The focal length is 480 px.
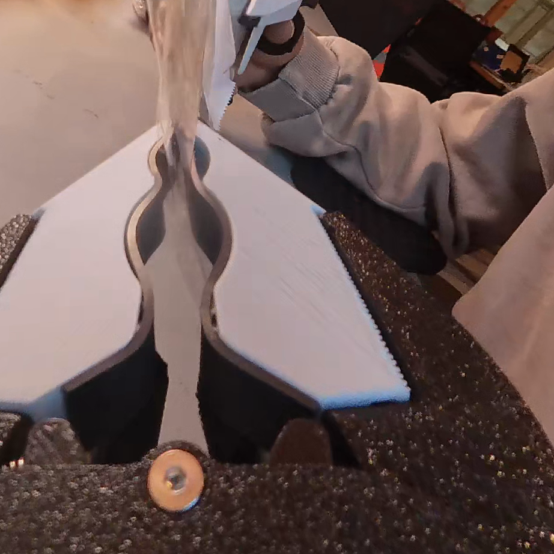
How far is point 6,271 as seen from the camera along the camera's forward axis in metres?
0.078

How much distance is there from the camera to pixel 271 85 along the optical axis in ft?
1.236

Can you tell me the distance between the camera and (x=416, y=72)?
11.136 ft

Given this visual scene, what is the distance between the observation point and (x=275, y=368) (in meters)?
0.073

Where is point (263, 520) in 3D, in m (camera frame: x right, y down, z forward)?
(-0.002, 0.024, 0.056)

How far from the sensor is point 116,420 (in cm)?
7.5

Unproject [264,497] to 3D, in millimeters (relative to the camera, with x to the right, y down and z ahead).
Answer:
(-2, 22, 57)

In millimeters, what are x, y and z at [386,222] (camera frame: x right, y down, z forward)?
(92, -54, 452)

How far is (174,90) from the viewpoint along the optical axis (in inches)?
4.08

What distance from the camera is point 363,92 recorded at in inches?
16.57

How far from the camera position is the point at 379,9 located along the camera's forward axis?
1142mm

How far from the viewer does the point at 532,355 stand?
353mm
